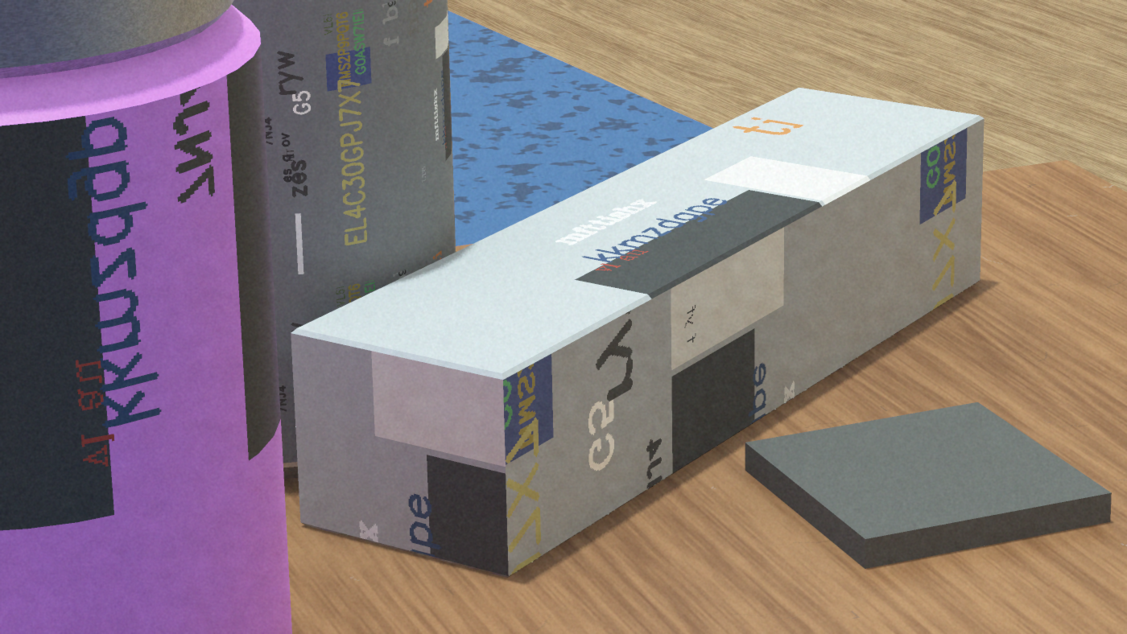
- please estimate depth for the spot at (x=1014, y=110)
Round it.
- 353 centimetres
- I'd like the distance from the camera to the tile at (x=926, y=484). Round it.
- 61 centimetres
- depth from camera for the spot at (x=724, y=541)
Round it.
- 60 centimetres
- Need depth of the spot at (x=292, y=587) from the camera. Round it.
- 58 centimetres
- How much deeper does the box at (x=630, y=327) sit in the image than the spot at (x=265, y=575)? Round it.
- 12 centimetres
